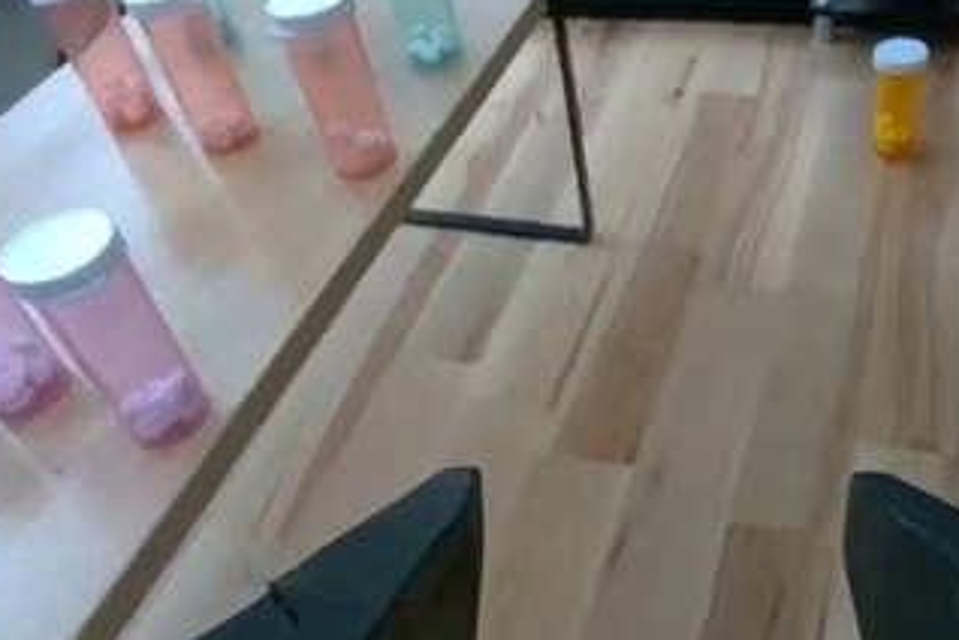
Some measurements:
Question: If I put my fingers on the left side of the orange medicine bottle at (900, 58), from the camera's view, are they between the orange medicine bottle at (900, 58) and the white cap at (61, 255)?
Answer: yes

Question: If the image were spun a whole turn in its own plane, would the orange medicine bottle at (900, 58) lie to the right or left of the white cap at (61, 255)?
Answer: right

Question: If a flash went off at the camera, which object would its light reach first, the orange medicine bottle at (900, 58) or the white cap at (61, 255)?
Answer: the white cap

